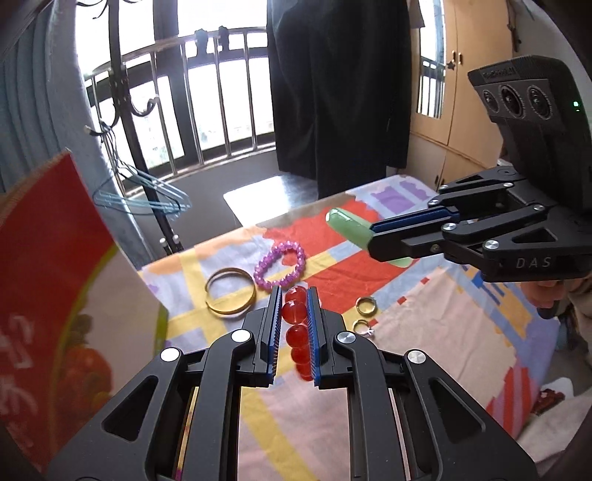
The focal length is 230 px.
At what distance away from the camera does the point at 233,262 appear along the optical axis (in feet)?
0.960

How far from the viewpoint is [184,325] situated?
228mm

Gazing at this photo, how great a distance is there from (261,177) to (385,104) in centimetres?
63.4

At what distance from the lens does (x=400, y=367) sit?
0.214 ft

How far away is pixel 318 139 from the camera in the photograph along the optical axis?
694 millimetres

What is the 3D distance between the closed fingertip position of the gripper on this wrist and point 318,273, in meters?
0.152

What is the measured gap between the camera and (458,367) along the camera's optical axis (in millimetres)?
176

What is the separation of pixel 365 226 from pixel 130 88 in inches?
38.27

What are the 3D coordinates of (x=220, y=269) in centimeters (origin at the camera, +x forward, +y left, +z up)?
(28.5, 9.2, -3.5)

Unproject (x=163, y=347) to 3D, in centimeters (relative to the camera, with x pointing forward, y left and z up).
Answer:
(20.3, 14.1, -11.6)

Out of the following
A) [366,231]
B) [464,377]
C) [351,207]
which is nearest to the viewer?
[366,231]

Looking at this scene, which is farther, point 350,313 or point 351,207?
point 351,207

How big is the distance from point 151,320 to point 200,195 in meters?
0.816

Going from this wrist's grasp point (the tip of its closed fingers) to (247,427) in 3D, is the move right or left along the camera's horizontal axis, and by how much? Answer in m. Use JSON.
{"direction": "left", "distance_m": 0.040}

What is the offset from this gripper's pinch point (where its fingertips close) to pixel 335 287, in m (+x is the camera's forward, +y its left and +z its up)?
(0.134, -0.052, -0.019)

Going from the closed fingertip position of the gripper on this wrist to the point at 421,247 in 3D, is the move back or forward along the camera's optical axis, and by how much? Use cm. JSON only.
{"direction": "back", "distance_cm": 2.5}

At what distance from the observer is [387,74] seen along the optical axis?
18.18 inches

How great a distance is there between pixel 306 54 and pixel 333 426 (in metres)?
0.851

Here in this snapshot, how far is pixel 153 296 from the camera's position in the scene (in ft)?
0.686

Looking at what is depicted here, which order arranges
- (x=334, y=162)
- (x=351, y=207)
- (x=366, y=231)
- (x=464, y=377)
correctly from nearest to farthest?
1. (x=366, y=231)
2. (x=464, y=377)
3. (x=351, y=207)
4. (x=334, y=162)

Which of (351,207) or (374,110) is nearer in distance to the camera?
(351,207)

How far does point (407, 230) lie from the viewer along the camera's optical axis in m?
0.114

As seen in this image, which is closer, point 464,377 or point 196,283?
point 464,377

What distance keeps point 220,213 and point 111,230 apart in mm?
505

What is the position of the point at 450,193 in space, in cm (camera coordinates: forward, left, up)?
(12.8, -10.9, 3.3)

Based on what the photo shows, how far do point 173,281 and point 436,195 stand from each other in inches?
19.60

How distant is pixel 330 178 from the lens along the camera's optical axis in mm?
736
